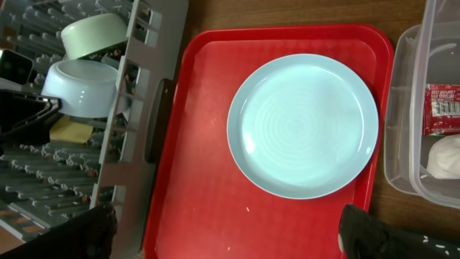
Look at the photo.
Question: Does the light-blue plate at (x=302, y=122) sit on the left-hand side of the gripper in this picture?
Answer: No.

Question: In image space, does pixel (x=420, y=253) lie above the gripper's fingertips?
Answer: No.

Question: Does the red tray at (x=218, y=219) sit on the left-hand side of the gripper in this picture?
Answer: Yes.

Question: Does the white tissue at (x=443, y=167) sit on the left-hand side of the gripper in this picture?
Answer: No.

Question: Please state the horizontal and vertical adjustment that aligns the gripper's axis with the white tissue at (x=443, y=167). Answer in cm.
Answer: To line the gripper up with the white tissue at (x=443, y=167) in its own frame, it should move 20.2 cm right and 5.3 cm down.

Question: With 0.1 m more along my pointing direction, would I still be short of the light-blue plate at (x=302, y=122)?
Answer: Yes.

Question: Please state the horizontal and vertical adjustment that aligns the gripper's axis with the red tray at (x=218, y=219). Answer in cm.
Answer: The sideways and vertical offset from the gripper's axis to the red tray at (x=218, y=219) is 1.6 cm left and 19.1 cm down.

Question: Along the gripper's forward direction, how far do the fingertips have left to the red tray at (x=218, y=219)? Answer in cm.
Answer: Looks like 18.4 cm.

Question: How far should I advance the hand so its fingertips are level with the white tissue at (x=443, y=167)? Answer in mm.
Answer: It's 112 mm.

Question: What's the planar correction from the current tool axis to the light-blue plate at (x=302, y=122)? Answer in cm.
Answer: The gripper should go 9.7 cm right and 4.9 cm down.

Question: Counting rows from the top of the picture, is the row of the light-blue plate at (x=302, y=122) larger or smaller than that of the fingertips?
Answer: The row number is smaller for the light-blue plate at (x=302, y=122).

